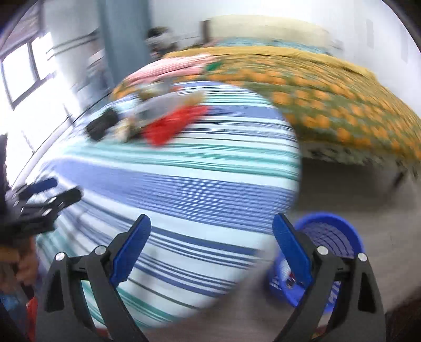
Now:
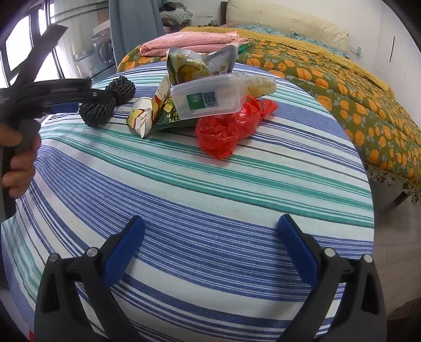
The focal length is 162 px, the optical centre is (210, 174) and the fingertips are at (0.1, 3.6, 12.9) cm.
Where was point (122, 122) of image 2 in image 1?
[112, 135]
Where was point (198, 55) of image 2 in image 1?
[156, 86]
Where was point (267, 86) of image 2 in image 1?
[195, 97]
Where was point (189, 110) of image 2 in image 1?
[143, 121]
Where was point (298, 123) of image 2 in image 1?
[228, 116]
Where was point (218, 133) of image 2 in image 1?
[157, 131]
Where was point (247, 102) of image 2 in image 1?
[177, 111]
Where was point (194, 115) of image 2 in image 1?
[146, 123]
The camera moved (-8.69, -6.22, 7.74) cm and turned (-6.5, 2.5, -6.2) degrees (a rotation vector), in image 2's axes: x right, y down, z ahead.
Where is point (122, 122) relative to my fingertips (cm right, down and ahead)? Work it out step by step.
In image 1: (112, 135)
Lens distortion: too large to triangulate
Depth ≈ 19.5 cm
Right of the camera ≈ -12.3 cm
Down from the camera ≈ -7.3 cm
Offset = (right, down, depth) - fingertips = (-12.3, -7.3, 19.5) - (0.1, 3.6, 12.9) = (-12.4, -10.9, 6.6) cm
If I closed now, would that point be between the fingertips? no
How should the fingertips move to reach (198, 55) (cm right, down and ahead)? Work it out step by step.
In image 1: (156, 86)
Lens distortion: too large to triangulate
Depth ≈ 17.2 cm
Right of the camera ≈ -1.6 cm
Down from the camera ≈ -15.7 cm
Offset = (right, down, depth) - fingertips = (-1.6, -15.7, 17.2) - (0.1, 3.6, 12.9) = (-1.7, -19.3, 4.3) cm
If I closed now, would that point be between the fingertips? no
